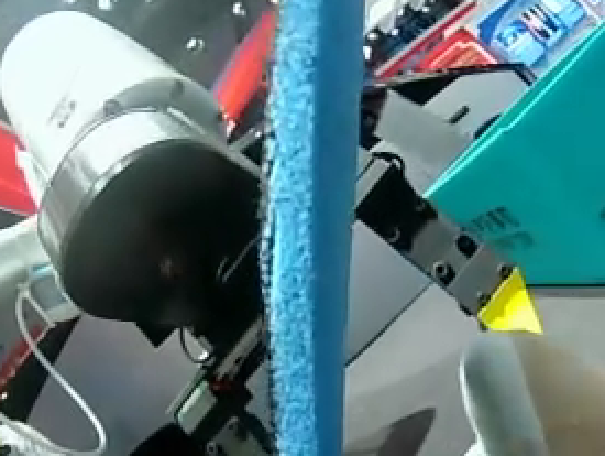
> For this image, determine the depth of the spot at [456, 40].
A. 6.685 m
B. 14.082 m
A
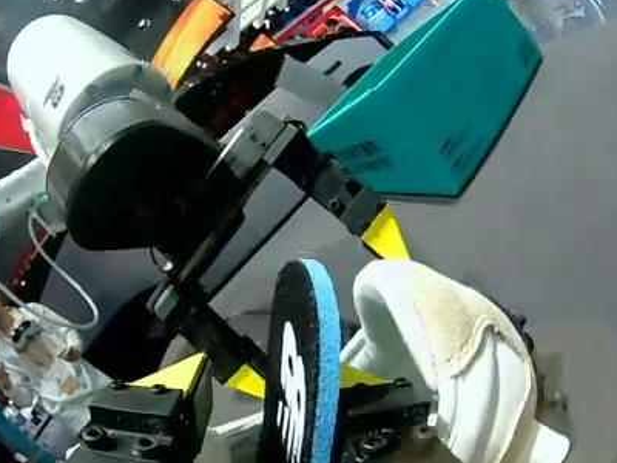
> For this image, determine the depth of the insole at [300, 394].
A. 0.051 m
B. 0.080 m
B
